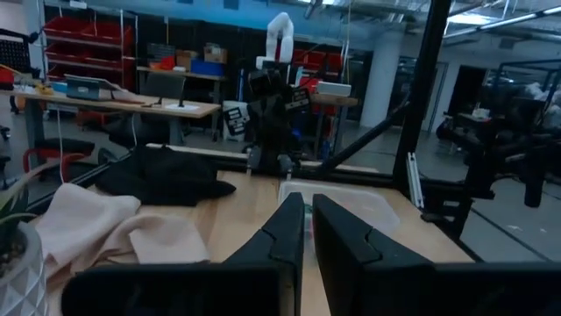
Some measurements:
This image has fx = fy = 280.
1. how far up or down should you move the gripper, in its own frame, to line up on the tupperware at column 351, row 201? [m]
0.184 down
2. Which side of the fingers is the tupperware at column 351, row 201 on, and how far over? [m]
0.111 right
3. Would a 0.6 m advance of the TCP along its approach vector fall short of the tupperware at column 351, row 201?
no
